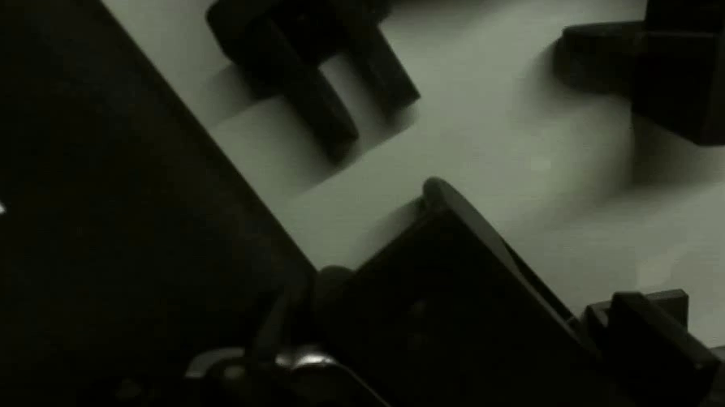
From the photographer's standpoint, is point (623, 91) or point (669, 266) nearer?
point (623, 91)

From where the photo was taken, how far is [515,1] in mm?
167

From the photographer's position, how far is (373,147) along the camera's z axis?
0.181m

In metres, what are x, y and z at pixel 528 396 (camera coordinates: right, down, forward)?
(0.046, 0.054, 0.166)

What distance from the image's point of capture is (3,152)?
5.69 inches

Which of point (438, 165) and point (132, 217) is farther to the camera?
point (438, 165)

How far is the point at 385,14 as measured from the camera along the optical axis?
0.544 feet

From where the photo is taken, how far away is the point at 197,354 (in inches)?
6.84

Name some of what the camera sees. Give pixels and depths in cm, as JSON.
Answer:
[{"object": "black case", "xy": [59, 81], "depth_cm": 14.3}]

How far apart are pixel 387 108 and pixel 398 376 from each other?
0.255ft

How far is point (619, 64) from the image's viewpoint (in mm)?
174

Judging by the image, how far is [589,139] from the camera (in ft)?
0.599

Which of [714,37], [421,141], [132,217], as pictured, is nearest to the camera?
[714,37]

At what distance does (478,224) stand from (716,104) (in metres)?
0.063

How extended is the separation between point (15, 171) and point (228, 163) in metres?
0.055

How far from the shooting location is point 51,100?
14.3cm

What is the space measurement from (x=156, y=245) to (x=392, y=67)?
80mm

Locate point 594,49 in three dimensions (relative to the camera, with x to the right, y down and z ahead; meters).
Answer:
(0.059, -0.039, 0.156)
